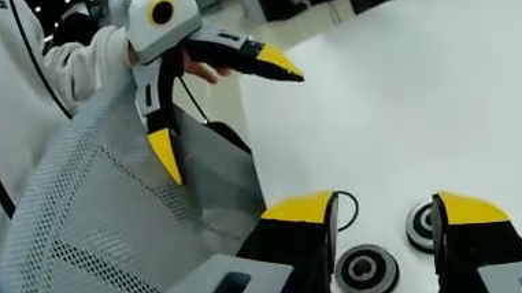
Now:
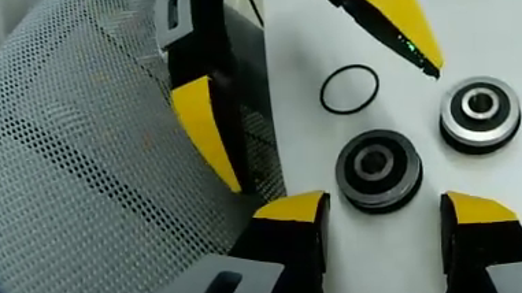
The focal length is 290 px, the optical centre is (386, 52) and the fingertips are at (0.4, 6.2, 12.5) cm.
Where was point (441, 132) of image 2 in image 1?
[411, 241]
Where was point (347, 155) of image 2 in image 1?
[342, 264]
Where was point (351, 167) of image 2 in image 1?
[346, 272]
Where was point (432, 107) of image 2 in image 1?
[402, 222]
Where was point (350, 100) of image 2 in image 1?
[338, 221]
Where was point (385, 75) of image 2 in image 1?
[363, 199]
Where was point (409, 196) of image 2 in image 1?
[391, 288]
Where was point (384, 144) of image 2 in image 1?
[368, 255]
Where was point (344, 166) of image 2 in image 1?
[341, 271]
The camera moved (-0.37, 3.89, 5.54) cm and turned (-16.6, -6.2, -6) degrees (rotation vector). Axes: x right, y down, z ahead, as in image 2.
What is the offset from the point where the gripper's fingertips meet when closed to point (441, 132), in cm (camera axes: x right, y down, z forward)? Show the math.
Match in image 1: (411, 241)
Lens distortion: too large to triangulate
Depth by eye ≈ 14.7 cm
Right of the camera ≈ 2.9 cm
Down from the camera ≈ 4.2 cm
From the fingertips = (right, down, depth) - fingertips = (2.9, 4.2, 14.7) - (0.4, 6.2, 12.5) = (2.5, -2.0, 2.2) cm
Between the fingers? no
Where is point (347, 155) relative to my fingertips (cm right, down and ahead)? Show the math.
Match in image 1: (342, 264)
Lens distortion: too large to triangulate
Depth by eye ≈ 13.8 cm
Right of the camera ≈ -1.9 cm
Down from the camera ≈ 5.2 cm
From the fingertips = (right, down, depth) - fingertips = (-1.9, 5.2, 13.8) - (0.4, 6.2, 12.5) = (-2.3, -1.0, 1.3) cm
Between the fingers? maybe
